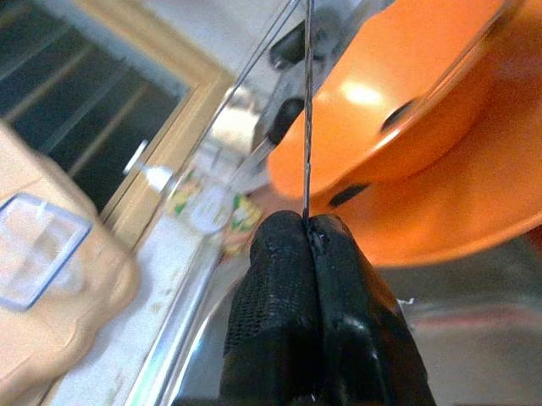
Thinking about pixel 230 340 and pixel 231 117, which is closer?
pixel 230 340

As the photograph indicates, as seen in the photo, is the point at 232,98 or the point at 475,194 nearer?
the point at 475,194

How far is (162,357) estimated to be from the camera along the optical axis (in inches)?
16.96

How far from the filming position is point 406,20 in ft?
0.849

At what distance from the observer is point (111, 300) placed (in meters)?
0.435

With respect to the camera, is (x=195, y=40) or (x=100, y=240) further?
(x=195, y=40)

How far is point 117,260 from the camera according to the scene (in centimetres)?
45.8

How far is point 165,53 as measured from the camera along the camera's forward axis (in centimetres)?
68.6

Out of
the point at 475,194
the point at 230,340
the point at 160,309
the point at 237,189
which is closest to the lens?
the point at 230,340

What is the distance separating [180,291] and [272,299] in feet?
1.528

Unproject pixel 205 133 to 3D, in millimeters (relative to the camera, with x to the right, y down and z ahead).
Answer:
(-135, -139, 650)

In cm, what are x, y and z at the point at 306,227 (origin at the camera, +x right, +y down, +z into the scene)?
(0.8, 0.6, 8.8)

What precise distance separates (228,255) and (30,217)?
0.251 m

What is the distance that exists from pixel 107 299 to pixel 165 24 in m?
0.542

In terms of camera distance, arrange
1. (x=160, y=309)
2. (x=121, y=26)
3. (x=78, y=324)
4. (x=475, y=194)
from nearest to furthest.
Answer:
(x=475, y=194) → (x=78, y=324) → (x=160, y=309) → (x=121, y=26)

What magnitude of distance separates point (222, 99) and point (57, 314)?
48.9cm

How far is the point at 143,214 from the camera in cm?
52.4

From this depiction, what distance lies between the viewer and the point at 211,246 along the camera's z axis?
522 mm

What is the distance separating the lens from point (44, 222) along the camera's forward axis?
0.418 meters

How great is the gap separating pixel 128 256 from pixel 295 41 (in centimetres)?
45.0

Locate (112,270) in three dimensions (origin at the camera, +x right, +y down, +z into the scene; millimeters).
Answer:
(-217, 86, 449)

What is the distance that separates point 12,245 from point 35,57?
40.1 centimetres

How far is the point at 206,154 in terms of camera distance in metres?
0.593
